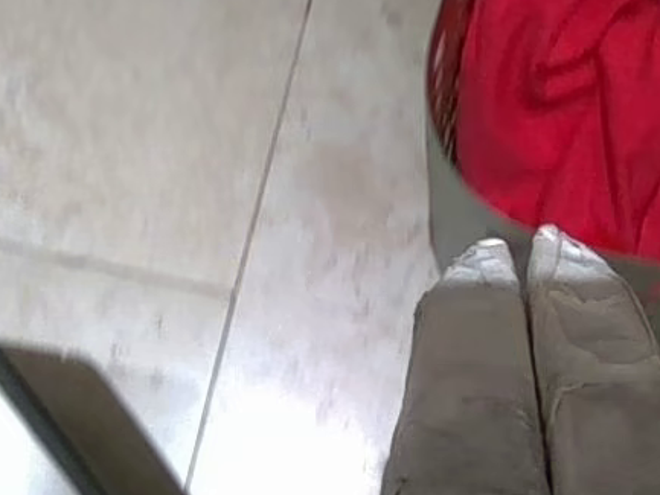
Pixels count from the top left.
* **the point at (108, 457) observed depth:** 721 mm
* **depth at the point at (525, 171):** 636 mm
* **the point at (61, 8) distance from lens:** 789 mm
* **point-to-point distance the point at (125, 31)–the point at (108, 457):** 321 mm
* **distance from camera to the point at (125, 31):** 785 mm
